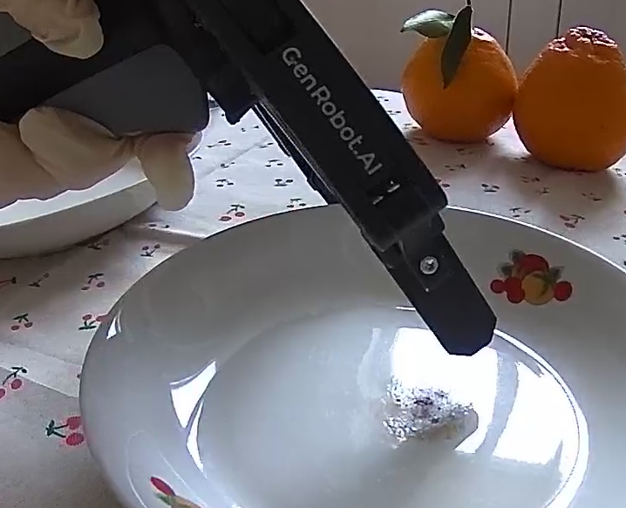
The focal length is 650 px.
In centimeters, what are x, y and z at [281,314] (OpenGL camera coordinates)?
(-1.0, -1.9, -20.6)

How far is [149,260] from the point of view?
0.305 metres

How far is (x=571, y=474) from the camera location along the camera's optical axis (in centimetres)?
14.7

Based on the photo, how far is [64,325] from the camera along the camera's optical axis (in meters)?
0.261

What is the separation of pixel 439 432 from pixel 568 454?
0.035m

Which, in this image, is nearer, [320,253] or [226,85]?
[226,85]

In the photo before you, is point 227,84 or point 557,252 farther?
point 557,252

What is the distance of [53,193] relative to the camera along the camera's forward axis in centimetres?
17.8

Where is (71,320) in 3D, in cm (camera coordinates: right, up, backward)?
(-10.3, -2.4, -26.4)

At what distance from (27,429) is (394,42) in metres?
1.129

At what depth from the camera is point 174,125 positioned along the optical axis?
180mm

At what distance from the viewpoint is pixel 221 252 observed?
20.8 cm

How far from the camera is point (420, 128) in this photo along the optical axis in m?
0.464

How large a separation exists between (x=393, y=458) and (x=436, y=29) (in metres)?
0.310

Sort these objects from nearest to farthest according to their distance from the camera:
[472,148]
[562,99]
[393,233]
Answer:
1. [393,233]
2. [562,99]
3. [472,148]

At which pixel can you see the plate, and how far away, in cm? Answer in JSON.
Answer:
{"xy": [291, 457], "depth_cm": 15.9}

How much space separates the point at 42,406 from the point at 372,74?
1137 mm

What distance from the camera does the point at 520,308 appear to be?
210 mm
